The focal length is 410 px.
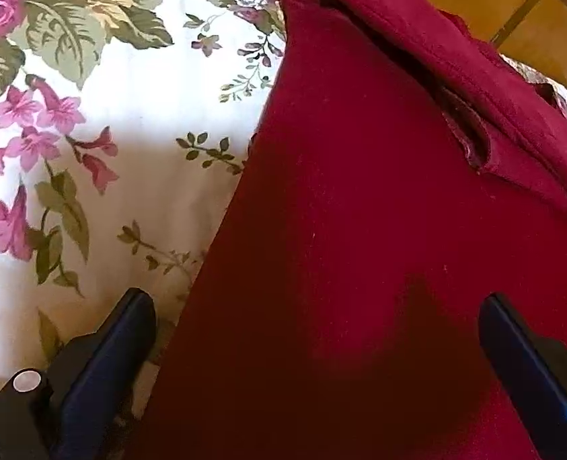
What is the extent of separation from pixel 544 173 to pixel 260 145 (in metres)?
0.179

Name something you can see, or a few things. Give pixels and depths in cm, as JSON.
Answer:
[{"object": "dark red garment", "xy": [385, 272], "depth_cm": 14.2}]

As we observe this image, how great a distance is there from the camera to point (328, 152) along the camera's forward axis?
0.521 ft

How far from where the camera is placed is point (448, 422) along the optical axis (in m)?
0.121

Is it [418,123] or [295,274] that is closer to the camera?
[295,274]

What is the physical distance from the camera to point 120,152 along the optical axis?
0.439 feet

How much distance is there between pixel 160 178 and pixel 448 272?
11.4 centimetres

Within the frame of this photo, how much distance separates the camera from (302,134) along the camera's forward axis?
158mm

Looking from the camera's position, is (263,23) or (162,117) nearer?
(162,117)

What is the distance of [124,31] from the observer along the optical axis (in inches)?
6.31

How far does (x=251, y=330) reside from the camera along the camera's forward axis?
0.376 ft

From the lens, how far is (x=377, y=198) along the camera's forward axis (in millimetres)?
158

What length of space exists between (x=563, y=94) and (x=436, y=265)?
579 mm

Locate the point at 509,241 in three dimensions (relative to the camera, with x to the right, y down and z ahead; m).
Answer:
(0.110, 0.008, 0.183)

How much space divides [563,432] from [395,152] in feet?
0.447

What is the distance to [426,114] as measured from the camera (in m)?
0.202

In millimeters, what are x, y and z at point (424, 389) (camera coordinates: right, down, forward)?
(45, 54, 125)
